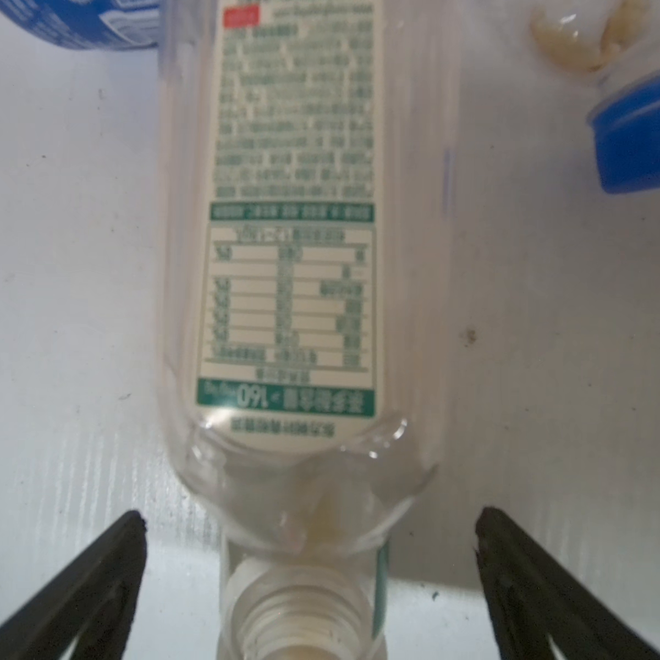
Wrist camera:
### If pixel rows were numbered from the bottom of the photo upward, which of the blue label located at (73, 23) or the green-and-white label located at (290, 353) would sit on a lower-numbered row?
the green-and-white label

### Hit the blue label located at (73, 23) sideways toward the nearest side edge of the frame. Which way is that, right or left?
left

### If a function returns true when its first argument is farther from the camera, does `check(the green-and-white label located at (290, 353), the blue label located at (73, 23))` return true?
no

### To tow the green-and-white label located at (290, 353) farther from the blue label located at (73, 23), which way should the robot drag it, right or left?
right

